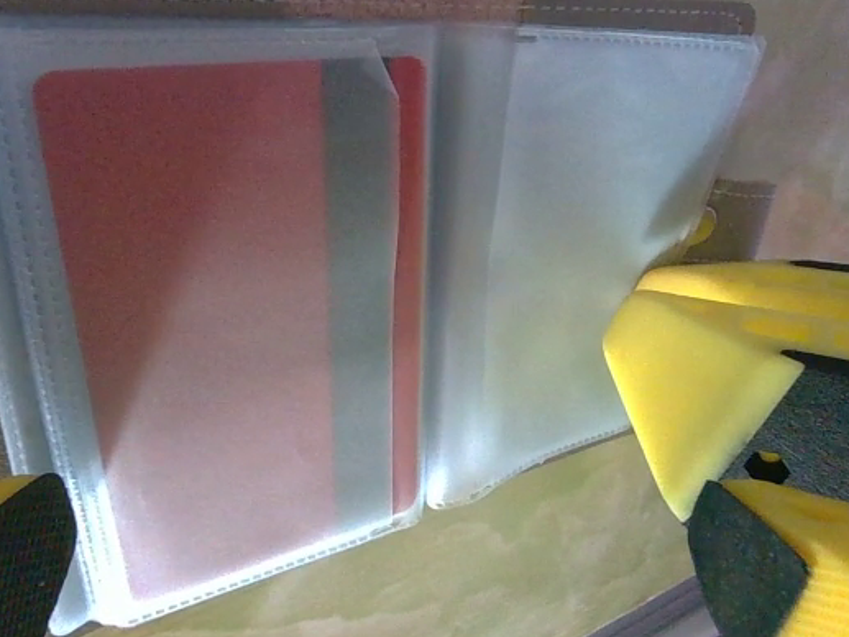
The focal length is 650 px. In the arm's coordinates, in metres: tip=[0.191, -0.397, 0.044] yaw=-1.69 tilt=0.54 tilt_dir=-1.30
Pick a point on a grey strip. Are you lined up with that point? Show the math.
Grey strip: pixel (358, 286)
Where the gripper would land: (325, 407)
Offset right in the picture ≈ 0.005 m
Offset up in the picture ≈ 0.022 m
Picture right, in the arm's axes = (cos(yaw), sin(yaw)) = (cos(-1.69), sin(-1.69)) = (-0.119, -0.993)
Picture up, in the arm's axes = (-sin(yaw), cos(yaw)) = (0.993, -0.119)
Move = offset right × picture right + offset up × picture up = 0.005 × (-0.119, -0.993) + 0.022 × (0.993, -0.119) = (0.021, -0.008) m
New position = tip + move = (0.191, -0.397) + (0.021, -0.008) = (0.212, -0.405) m
Distance to move = √(0.021² + (-0.008)²) = 0.022 m
Lined up (within 0.02 m)? 0.022 ≥ 0.02, so no
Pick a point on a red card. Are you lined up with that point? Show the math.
Red card: pixel (202, 319)
Where the gripper would land: (325, 407)
Offset right in the picture ≈ -0.020 m
Offset up in the picture ≈ 0.021 m
Picture right, in the arm's axes = (cos(yaw), sin(yaw)) = (cos(-1.69), sin(-1.69)) = (-0.119, -0.993)
Picture up, in the arm's axes = (-sin(yaw), cos(yaw)) = (0.993, -0.119)
Move = offset right × picture right + offset up × picture up = -0.020 × (-0.119, -0.993) + 0.021 × (0.993, -0.119) = (0.023, 0.017) m
New position = tip + move = (0.191, -0.397) + (0.023, 0.017) = (0.214, -0.380) m
Distance to move = √(0.023² + 0.017²) = 0.029 m
Lined up (within 0.02 m)? 0.029 ≥ 0.02, so no
